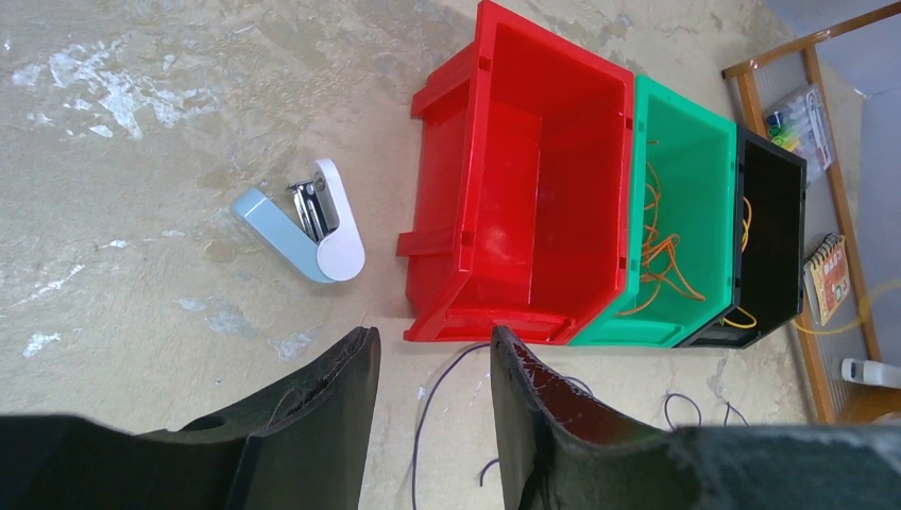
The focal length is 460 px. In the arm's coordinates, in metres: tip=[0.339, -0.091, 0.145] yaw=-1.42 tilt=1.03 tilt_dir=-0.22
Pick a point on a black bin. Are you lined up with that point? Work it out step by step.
Black bin: pixel (770, 167)
Spot straight below the gripper: (320, 319)
Offset right in the image ~ 0.377 m
Offset up in the image ~ 0.133 m
Image right, in the arm's axes = (cos(yaw), sin(yaw)) = (cos(-1.42), sin(-1.42)) = (0.150, -0.989)
Image up, in the arm's axes = (-sin(yaw), cos(yaw)) = (0.989, 0.150)
Move = offset right * image right + offset up * image up = 0.377 * (0.150, -0.989) + 0.133 * (0.989, 0.150) = (0.188, -0.353) m
Target = tip + move = (0.339, -0.091) + (0.188, -0.353) = (0.527, -0.444) m
Distance to move = sqrt(0.188**2 + (-0.353)**2) = 0.400 m
Lined up (within 0.02 m)? 0.400 >= 0.02, so no
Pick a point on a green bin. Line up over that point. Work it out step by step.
Green bin: pixel (690, 154)
Spot straight below the gripper: (320, 319)
Offset right in the image ~ 0.279 m
Offset up in the image ~ 0.132 m
Image right, in the arm's axes = (cos(yaw), sin(yaw)) = (cos(-1.42), sin(-1.42)) = (0.150, -0.989)
Image up, in the arm's axes = (-sin(yaw), cos(yaw)) = (0.989, 0.150)
Move = offset right * image right + offset up * image up = 0.279 * (0.150, -0.989) + 0.132 * (0.989, 0.150) = (0.172, -0.256) m
Target = tip + move = (0.339, -0.091) + (0.172, -0.256) = (0.511, -0.347) m
Distance to move = sqrt(0.172**2 + (-0.256)**2) = 0.308 m
Lined up before moving (within 0.02 m)? 0.308 >= 0.02, so no
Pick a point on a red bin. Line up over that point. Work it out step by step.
Red bin: pixel (514, 243)
Spot straight below the gripper: (320, 319)
Offset right in the image ~ 0.139 m
Offset up in the image ~ 0.053 m
Image right, in the arm's axes = (cos(yaw), sin(yaw)) = (cos(-1.42), sin(-1.42)) = (0.150, -0.989)
Image up, in the arm's axes = (-sin(yaw), cos(yaw)) = (0.989, 0.150)
Move = offset right * image right + offset up * image up = 0.139 * (0.150, -0.989) + 0.053 * (0.989, 0.150) = (0.073, -0.130) m
Target = tip + move = (0.339, -0.091) + (0.073, -0.130) = (0.412, -0.221) m
Distance to move = sqrt(0.073**2 + (-0.130)**2) = 0.149 m
Lined up before moving (within 0.02 m)? 0.149 >= 0.02, so no
